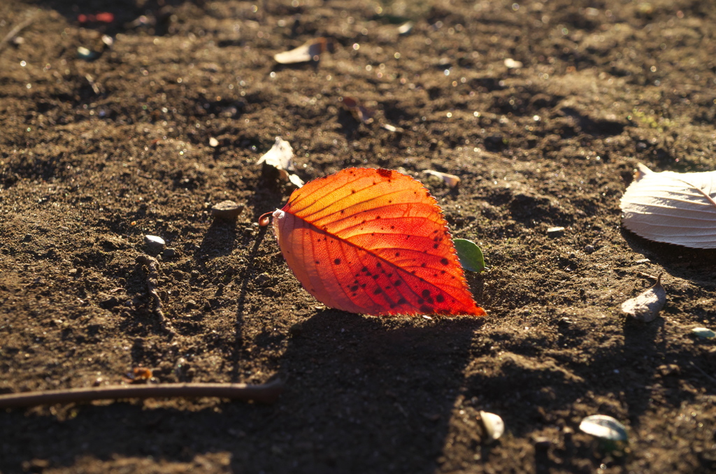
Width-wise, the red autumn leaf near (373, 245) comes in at 5 cm.
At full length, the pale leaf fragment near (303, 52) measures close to 3 cm.
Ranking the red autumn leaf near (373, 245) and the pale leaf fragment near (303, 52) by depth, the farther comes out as the pale leaf fragment.
